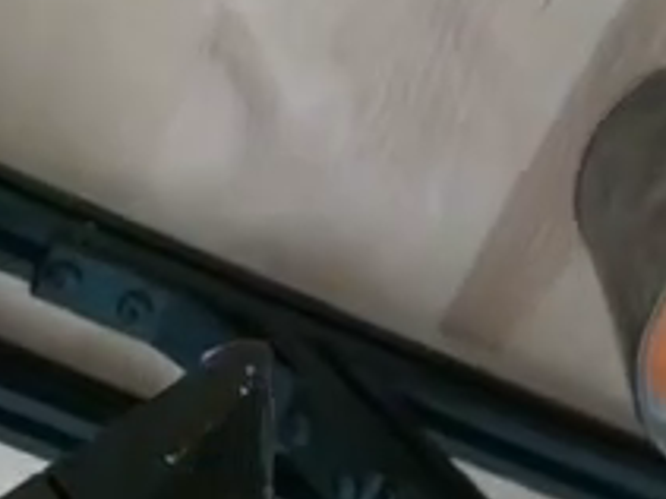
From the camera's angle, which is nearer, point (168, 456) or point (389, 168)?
point (168, 456)

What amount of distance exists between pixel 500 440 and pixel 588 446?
0.091ft

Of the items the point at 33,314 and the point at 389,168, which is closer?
the point at 389,168

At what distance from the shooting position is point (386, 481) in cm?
26.8

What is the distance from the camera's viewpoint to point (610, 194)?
25.2 cm

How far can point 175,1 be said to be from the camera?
0.890 ft

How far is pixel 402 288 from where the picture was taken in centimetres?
30.4

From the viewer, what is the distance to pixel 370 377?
28.5cm

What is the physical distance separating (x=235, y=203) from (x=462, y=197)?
0.065m

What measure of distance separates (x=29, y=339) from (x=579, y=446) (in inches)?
6.75

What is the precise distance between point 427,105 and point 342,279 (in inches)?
2.36

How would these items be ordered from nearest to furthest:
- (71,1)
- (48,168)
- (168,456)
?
(168,456)
(71,1)
(48,168)

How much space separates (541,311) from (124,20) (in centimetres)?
14.5

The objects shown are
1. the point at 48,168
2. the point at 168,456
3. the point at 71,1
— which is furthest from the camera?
the point at 48,168

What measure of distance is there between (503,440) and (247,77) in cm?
12.9

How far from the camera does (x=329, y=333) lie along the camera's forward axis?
11.76 inches

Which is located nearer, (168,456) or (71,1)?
(168,456)

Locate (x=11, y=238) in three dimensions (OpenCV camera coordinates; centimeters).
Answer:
(-9.1, -0.3, 29.6)

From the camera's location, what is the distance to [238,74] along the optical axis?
0.279 m

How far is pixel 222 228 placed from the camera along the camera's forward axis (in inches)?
11.86

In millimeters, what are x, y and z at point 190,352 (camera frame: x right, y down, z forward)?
(-40, 29, 297)

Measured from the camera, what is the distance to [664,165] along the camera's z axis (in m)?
0.231

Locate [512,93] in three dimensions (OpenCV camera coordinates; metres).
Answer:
(0.049, -0.042, 0.273)
